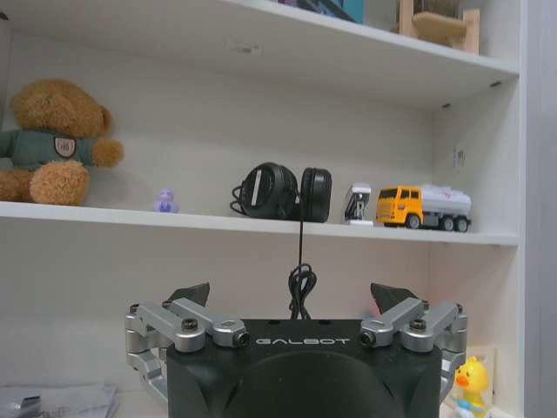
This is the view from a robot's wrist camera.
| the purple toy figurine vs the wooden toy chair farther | wooden toy chair |
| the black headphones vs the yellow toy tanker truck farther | yellow toy tanker truck |
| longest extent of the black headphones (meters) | 0.166 |
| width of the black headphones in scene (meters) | 0.087 |
